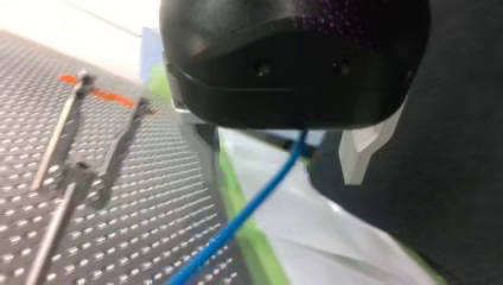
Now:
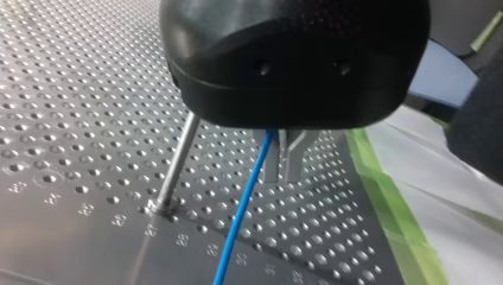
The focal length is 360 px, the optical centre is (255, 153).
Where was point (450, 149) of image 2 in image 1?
[312, 184]
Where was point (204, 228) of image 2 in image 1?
out of view
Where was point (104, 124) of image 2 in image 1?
out of view
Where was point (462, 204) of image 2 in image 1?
[325, 249]
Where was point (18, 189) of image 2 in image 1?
out of view
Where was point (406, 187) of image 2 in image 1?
[278, 241]
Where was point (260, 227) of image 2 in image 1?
out of view
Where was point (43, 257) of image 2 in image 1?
out of view
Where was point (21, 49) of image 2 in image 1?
out of view
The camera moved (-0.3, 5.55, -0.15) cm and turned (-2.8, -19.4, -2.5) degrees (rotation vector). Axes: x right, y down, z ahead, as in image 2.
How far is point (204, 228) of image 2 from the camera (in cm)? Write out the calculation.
Same point in image 1: out of view, so can't triangulate
Depth ≈ 24.5 cm
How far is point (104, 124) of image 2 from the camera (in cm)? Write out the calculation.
Same point in image 1: out of view, so can't triangulate
Depth ≈ 29.8 cm
